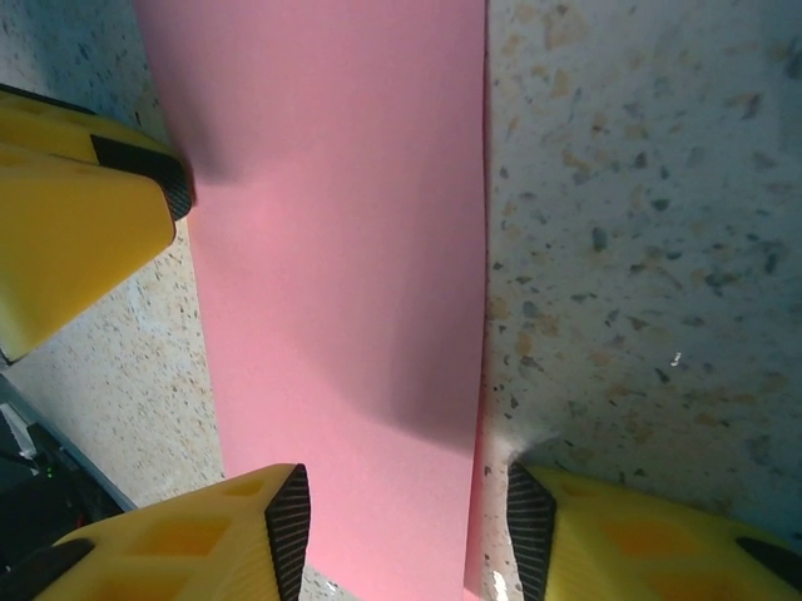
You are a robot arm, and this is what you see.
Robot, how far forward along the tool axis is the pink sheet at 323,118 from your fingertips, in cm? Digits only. 2.8
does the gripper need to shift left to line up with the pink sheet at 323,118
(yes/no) Yes.
